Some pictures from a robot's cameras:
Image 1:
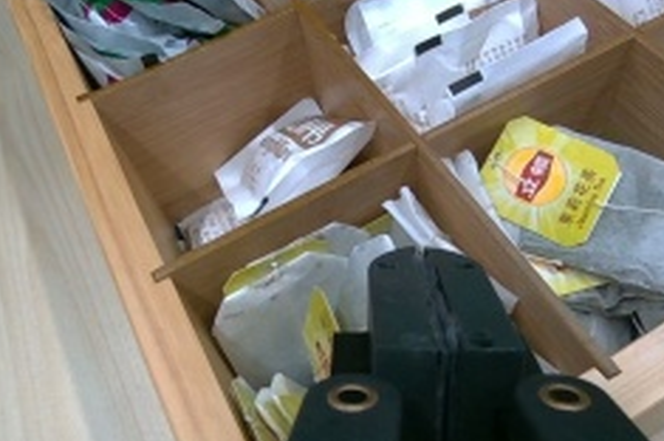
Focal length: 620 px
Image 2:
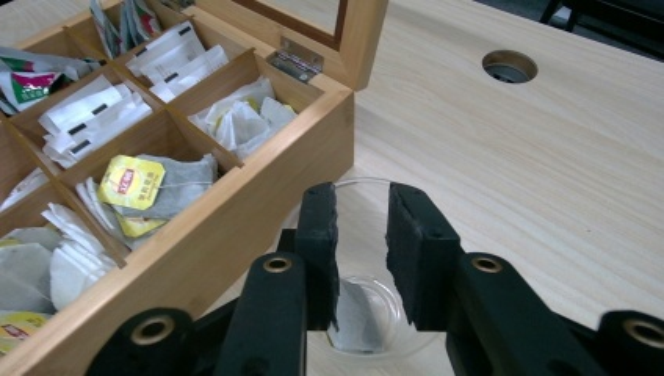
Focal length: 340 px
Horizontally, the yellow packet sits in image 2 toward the left.
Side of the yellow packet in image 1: right.
